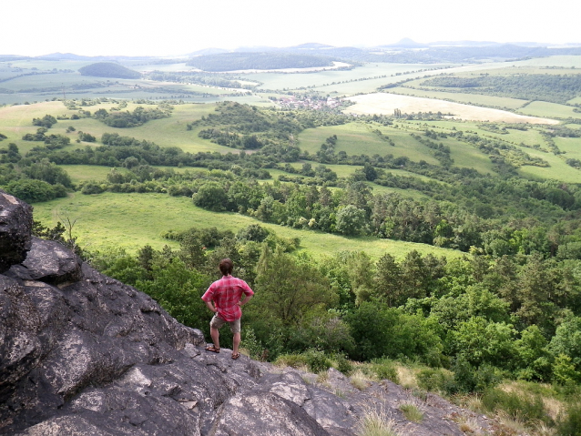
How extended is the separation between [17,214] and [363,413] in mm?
11259

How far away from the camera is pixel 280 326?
28.6 m

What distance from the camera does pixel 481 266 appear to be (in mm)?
55000

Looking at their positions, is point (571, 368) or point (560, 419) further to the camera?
point (571, 368)

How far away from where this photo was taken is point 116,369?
9.72m

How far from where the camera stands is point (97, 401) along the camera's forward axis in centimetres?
848

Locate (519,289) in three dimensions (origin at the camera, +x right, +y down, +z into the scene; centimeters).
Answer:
(2611, 820, 4556)

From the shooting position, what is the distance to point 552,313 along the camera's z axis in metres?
44.2

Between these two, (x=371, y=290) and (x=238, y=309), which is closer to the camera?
(x=238, y=309)

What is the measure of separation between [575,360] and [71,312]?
3758cm

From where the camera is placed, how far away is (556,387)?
2392cm

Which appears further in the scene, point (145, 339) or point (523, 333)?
point (523, 333)

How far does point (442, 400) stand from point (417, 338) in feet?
52.0

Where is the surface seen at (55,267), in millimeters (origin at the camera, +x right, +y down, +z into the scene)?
(-6760, 1412, 11477)

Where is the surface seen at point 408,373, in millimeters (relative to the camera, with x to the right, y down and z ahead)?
(6100, 8054, 20672)

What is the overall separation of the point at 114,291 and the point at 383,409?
32.7ft

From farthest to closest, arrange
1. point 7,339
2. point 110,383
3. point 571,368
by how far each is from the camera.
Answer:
point 571,368 > point 110,383 > point 7,339

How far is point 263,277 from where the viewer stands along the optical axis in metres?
36.5

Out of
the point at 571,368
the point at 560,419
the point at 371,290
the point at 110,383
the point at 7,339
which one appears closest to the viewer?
the point at 7,339

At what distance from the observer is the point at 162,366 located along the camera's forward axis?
11.0 metres

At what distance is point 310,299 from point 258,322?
8.33 m

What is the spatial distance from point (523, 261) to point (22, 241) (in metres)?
85.4

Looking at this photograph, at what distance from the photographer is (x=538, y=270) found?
155 ft
